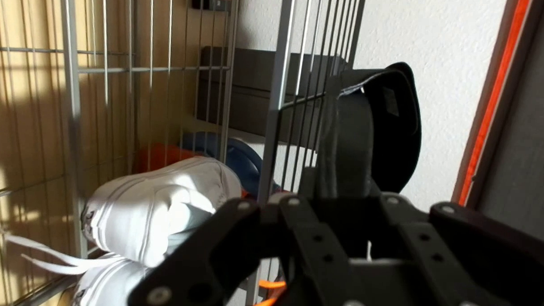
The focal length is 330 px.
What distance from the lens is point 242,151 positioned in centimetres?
80.7

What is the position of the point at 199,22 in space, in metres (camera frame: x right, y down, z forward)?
(-0.178, -0.322, 0.805)

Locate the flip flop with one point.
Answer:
[346,142]

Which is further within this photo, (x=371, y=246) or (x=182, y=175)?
(x=182, y=175)

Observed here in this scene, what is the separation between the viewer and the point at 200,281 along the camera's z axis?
0.088 m

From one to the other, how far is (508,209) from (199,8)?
738 millimetres

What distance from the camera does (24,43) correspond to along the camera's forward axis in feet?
1.482

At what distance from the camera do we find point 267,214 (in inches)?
5.00

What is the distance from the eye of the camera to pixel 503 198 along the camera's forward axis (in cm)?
39.1

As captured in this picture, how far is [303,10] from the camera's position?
0.836 meters

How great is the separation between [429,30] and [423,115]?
20.2 centimetres

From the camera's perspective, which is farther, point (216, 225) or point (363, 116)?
point (363, 116)

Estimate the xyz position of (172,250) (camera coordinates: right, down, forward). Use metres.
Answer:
(-0.112, 0.109, 0.366)

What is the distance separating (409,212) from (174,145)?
2.429ft

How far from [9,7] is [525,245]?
57.5 cm

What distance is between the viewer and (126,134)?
25.86 inches

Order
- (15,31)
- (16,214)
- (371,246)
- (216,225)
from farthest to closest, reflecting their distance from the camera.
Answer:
(16,214) > (15,31) > (371,246) > (216,225)

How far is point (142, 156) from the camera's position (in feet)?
2.325
